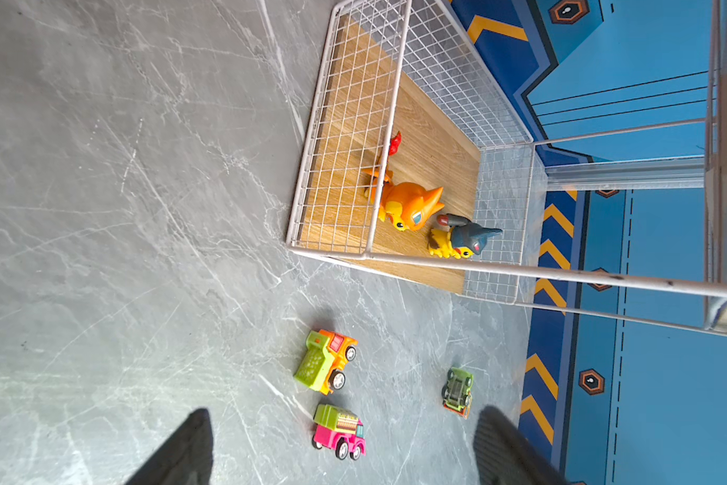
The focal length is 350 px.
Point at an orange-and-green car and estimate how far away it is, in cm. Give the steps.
Pixel: (330, 347)
Edges: (305, 354), (343, 367)
Size in pixels = sqrt((343 - 305)**2 + (367 - 354)**2) = 40 px
Physical size ~ 3.2 cm
Distance = focal length * physical size / size in pixels = 350 * 3.2 / 40 = 28.0 cm
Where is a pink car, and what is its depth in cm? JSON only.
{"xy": [340, 426], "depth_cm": 29.2}
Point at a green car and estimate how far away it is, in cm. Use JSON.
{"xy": [456, 391], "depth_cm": 46.8}
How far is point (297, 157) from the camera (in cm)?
28.2
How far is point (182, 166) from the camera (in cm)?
21.8
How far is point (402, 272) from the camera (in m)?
0.37
